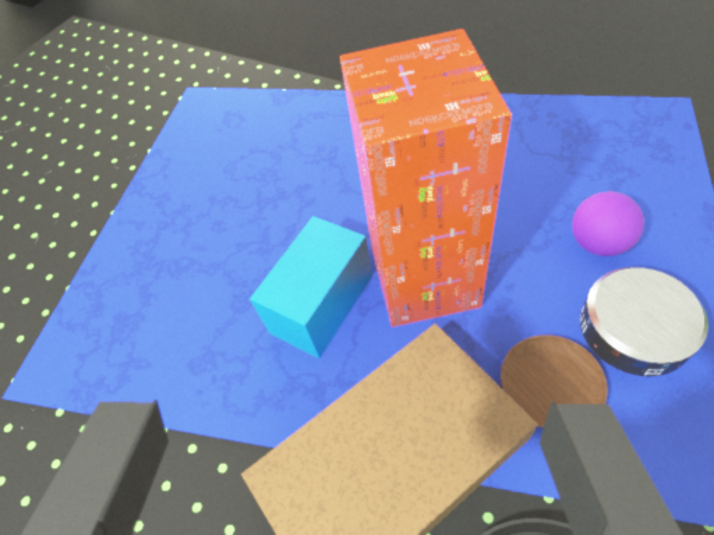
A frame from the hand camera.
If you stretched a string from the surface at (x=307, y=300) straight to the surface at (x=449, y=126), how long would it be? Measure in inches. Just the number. 7
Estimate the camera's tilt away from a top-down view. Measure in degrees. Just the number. 35
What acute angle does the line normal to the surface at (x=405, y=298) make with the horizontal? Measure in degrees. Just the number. 0
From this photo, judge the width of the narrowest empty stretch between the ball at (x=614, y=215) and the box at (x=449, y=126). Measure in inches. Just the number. 4
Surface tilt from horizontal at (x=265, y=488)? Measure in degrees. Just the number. 0
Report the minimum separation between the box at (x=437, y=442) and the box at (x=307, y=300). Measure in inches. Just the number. 2
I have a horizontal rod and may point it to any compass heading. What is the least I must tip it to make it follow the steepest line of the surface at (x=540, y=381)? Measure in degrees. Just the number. 0
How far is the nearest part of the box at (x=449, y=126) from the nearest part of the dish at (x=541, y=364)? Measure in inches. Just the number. 2
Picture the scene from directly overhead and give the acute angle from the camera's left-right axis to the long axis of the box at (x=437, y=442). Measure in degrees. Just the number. 37
